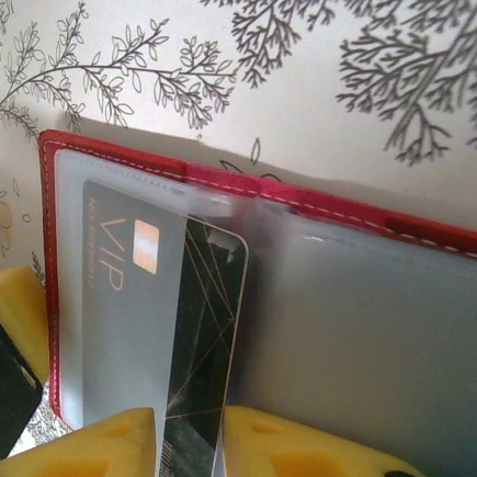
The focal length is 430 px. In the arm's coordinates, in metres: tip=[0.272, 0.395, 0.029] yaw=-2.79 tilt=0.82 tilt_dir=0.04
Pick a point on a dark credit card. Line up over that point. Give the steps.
Dark credit card: pixel (159, 318)
Where the gripper would land: (209, 413)
Offset right in the picture ≈ -0.016 m
Offset up in the picture ≈ 0.020 m
Picture right, in the arm's axes = (cos(yaw), sin(yaw)) = (cos(-2.79), sin(-2.79)) = (-0.939, -0.344)
Picture up, in the arm's axes = (-sin(yaw), cos(yaw)) = (0.344, -0.939)
Move = offset right × picture right + offset up × picture up = -0.016 × (-0.939, -0.344) + 0.020 × (0.344, -0.939) = (0.022, -0.013) m
New position = tip + move = (0.272, 0.395) + (0.022, -0.013) = (0.294, 0.382) m
Length of the move = √(0.022² + (-0.013)²) = 0.026 m
Lined up before moving (within 0.02 m)? 0.026 ≥ 0.02, so no
